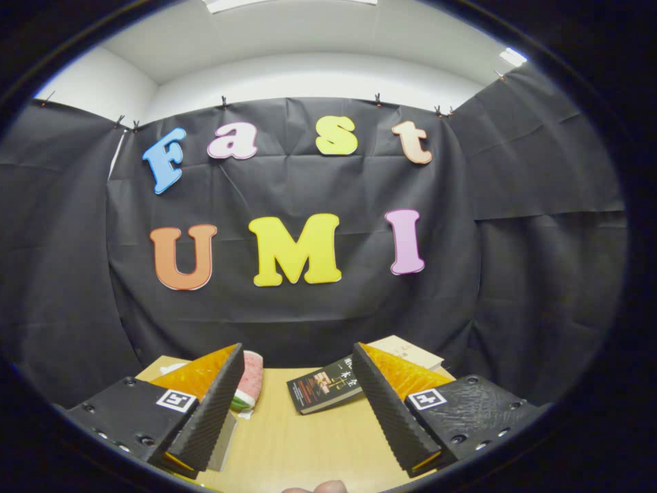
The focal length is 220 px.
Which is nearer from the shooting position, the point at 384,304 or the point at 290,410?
the point at 290,410

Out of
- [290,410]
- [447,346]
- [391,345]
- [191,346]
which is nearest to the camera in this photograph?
[290,410]

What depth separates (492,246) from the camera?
2.718 feet

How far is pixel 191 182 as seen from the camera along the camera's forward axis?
2.644 ft

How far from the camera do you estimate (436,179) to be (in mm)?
929

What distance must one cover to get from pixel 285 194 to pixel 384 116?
0.740m

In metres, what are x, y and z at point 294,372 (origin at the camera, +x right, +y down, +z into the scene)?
(-0.111, 0.536, 0.681)

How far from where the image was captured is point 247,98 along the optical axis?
83.4cm

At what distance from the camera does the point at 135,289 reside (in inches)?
27.52

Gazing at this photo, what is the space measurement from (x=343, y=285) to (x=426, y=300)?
406 mm

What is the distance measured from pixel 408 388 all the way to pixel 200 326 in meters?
0.951

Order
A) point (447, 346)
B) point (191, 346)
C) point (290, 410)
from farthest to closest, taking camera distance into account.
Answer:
point (447, 346)
point (191, 346)
point (290, 410)

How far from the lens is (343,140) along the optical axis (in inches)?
35.15

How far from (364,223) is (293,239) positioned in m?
0.295

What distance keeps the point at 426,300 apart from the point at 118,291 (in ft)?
4.838

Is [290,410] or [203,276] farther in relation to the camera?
[203,276]

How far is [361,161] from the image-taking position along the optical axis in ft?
2.974

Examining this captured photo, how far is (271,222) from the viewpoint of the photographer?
0.845 m

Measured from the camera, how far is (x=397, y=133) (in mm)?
935

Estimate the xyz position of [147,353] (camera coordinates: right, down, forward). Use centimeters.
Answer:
(-89.6, 63.1, 68.8)

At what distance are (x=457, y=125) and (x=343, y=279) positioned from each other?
1.185 metres

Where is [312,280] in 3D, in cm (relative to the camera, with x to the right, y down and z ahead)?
(-6.2, 15.2, 85.6)
